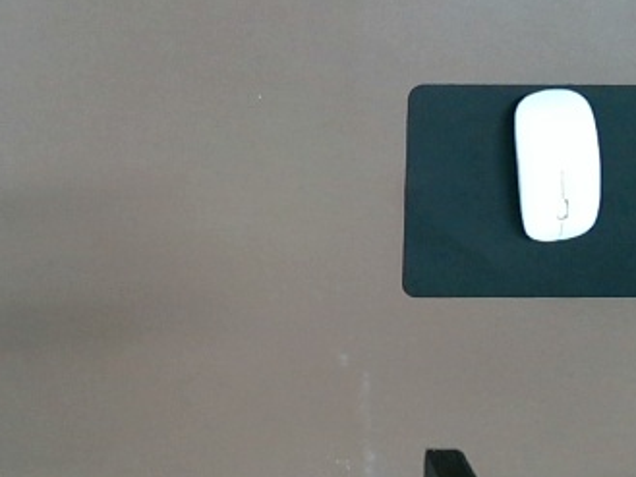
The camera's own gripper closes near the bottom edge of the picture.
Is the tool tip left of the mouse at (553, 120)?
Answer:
yes
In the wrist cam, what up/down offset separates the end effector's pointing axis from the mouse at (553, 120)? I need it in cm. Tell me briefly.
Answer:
Jog 7.3 centimeters up.
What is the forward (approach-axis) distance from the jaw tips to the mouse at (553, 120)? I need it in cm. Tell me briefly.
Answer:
About 38.1 centimeters.
